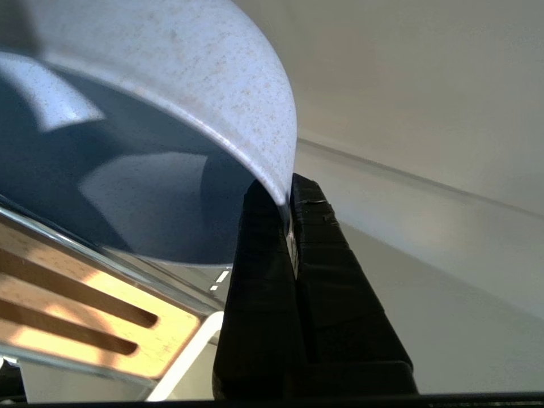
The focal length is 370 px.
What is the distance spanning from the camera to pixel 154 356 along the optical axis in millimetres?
192

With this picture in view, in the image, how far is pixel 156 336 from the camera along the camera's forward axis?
0.19 metres

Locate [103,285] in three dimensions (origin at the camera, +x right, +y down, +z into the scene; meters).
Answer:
(-0.076, 0.037, 0.161)

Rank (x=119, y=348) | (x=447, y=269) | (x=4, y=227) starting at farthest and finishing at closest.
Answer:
(x=447, y=269) → (x=119, y=348) → (x=4, y=227)

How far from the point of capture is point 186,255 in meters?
0.17

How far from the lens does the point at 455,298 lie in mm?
240

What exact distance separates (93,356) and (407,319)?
189 millimetres

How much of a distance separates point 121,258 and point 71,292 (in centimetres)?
2.5

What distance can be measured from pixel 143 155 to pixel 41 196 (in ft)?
0.15

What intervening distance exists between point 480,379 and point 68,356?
21.3 centimetres

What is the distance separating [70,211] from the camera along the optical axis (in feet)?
0.50

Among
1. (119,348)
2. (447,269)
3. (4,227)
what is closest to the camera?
(4,227)

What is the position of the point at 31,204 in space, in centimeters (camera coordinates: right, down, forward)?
(-9.5, 0.0, 13.9)

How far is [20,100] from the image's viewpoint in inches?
5.03

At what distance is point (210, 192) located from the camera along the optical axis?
0.559 feet

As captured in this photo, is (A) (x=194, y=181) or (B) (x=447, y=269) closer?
(A) (x=194, y=181)

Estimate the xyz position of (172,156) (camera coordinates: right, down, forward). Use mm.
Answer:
(-47, -22, 170)

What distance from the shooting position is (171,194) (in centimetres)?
17.0

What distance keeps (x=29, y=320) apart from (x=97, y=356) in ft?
0.13

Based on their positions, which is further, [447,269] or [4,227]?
[447,269]

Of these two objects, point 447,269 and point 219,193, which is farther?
point 447,269

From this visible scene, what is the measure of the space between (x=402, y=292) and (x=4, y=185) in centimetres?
23.8

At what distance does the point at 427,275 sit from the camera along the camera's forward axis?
0.852ft
